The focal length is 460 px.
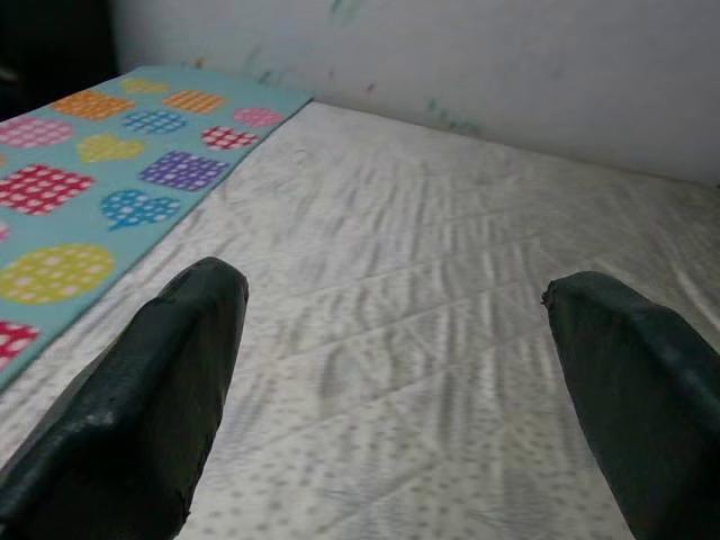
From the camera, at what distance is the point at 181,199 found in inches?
32.32

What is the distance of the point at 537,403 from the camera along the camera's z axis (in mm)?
560

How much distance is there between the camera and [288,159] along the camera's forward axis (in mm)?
1014

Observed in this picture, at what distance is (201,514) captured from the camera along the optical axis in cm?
40.3

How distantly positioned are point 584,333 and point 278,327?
534 millimetres

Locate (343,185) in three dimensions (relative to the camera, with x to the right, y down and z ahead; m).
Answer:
(-0.032, -0.168, 0.953)

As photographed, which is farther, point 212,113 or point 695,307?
point 212,113

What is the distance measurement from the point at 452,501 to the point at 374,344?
0.211 metres

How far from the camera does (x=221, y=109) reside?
1171 millimetres

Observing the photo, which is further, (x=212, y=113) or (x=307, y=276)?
(x=212, y=113)

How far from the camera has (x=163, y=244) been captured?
70.9cm

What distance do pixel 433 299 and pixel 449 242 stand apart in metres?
0.178

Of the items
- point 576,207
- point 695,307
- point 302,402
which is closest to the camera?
point 302,402

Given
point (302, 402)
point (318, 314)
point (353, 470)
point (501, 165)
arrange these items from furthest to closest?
point (501, 165) → point (318, 314) → point (302, 402) → point (353, 470)

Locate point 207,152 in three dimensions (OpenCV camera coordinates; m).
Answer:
(-0.324, -0.243, 0.978)

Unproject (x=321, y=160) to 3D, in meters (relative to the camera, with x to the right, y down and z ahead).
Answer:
(-0.086, -0.239, 1.034)

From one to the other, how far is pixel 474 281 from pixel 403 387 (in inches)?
10.48

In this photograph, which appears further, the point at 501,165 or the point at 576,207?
the point at 501,165

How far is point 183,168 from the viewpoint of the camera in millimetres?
911

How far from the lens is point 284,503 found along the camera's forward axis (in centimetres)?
42.0

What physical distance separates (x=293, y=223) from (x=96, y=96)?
688mm

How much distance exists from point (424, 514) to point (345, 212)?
55.5cm

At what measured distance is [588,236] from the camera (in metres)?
0.940
